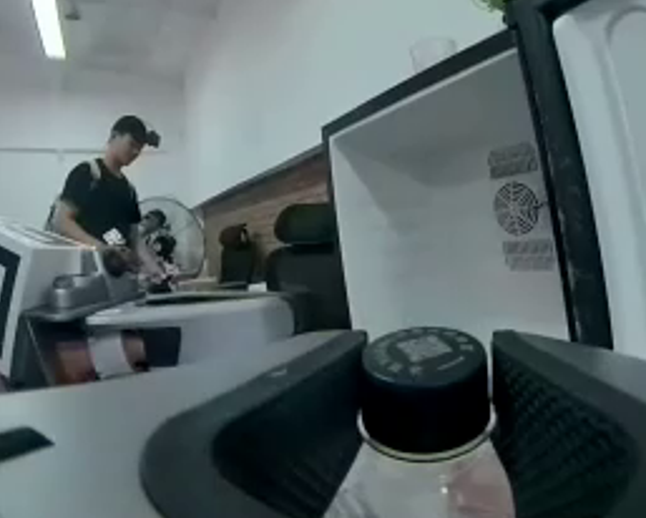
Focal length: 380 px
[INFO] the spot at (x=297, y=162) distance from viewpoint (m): 2.0
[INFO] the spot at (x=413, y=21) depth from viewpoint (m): 1.1
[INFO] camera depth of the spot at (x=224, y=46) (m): 2.9
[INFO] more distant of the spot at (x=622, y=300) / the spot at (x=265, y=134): spot at (x=265, y=134)
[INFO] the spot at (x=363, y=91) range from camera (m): 1.4
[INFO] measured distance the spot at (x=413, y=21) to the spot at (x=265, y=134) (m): 1.4
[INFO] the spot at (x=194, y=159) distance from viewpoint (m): 4.1
